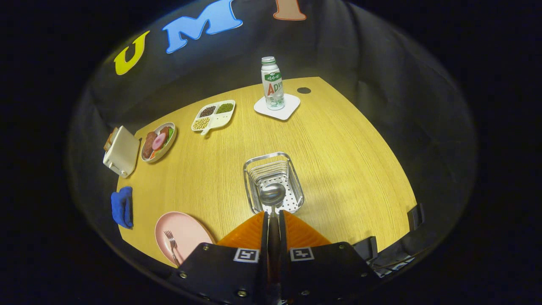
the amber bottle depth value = not in this picture
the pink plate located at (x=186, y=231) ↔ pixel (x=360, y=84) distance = 92.4 cm
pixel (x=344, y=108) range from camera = 39.3 cm
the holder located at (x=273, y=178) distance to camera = 25.9 cm
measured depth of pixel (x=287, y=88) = 49.9 cm
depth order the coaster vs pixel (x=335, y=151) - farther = the coaster
